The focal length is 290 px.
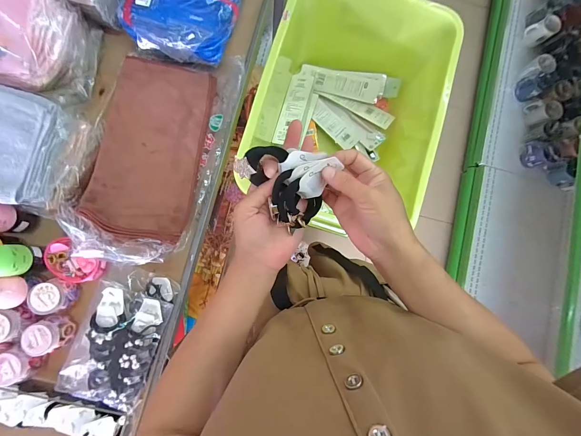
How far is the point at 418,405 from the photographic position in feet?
0.590

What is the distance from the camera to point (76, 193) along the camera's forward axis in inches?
20.27

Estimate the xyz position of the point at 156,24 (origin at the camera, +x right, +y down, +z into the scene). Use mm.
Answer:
(-246, -357, 531)

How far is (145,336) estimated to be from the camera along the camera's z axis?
0.500 metres

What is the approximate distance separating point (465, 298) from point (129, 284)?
0.530 metres

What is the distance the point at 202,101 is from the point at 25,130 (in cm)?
29.0

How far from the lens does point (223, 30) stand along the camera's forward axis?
550 mm

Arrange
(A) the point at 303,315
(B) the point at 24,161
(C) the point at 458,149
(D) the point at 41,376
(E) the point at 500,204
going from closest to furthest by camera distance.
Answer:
(A) the point at 303,315
(B) the point at 24,161
(D) the point at 41,376
(E) the point at 500,204
(C) the point at 458,149

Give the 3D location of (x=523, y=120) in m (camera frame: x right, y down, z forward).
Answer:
(1.013, -0.424, 1.253)

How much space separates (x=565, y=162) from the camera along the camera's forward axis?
119.2 cm

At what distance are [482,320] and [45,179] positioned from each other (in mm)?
683

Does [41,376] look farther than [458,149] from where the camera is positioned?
No

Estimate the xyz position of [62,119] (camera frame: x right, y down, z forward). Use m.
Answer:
(-0.402, -0.174, 0.508)

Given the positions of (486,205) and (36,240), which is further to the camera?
(486,205)

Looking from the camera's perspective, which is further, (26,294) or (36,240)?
(36,240)

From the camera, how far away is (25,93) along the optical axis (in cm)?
48.7

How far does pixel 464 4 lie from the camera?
4.793 feet

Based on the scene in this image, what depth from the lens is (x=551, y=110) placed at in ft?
3.917

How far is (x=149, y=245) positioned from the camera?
51.7 cm

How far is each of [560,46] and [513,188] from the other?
614mm

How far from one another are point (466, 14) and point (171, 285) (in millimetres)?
1834

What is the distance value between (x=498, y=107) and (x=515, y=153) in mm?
221

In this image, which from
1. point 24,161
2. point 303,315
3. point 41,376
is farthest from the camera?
point 41,376
